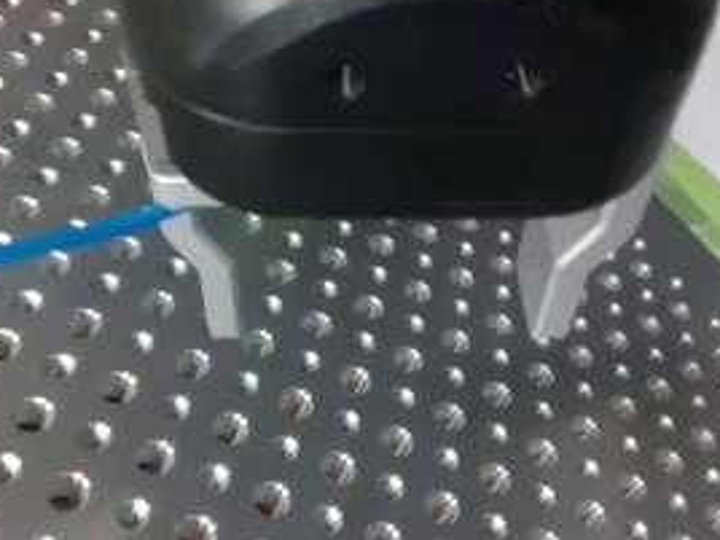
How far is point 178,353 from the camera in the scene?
20.4 centimetres

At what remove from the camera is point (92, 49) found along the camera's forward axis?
0.887ft

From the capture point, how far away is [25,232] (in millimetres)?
211

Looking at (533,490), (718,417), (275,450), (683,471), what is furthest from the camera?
(718,417)

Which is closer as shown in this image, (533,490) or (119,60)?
(533,490)

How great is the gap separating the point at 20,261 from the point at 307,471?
8.9 cm

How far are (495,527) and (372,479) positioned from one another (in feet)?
0.111

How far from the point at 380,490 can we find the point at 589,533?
60mm

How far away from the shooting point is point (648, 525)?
0.228 meters

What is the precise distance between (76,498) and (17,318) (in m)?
0.048

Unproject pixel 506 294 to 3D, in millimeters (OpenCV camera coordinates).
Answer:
(48, 8, 272)

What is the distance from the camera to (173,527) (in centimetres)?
17.4

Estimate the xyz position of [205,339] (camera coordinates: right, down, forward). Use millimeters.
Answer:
(-40, 18, 211)

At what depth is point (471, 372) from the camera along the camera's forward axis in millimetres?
240

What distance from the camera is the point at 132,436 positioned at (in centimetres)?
18.4

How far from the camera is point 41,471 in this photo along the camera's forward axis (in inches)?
6.72

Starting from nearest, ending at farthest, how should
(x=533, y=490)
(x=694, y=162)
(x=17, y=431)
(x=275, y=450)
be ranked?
(x=17, y=431) < (x=275, y=450) < (x=533, y=490) < (x=694, y=162)

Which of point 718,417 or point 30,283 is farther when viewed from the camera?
point 718,417

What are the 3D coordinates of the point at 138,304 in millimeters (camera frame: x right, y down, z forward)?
(-58, 9, 210)

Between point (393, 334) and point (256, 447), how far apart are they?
0.060 m

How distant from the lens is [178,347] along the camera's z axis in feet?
0.674

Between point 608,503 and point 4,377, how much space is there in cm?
16.1

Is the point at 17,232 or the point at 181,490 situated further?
the point at 17,232
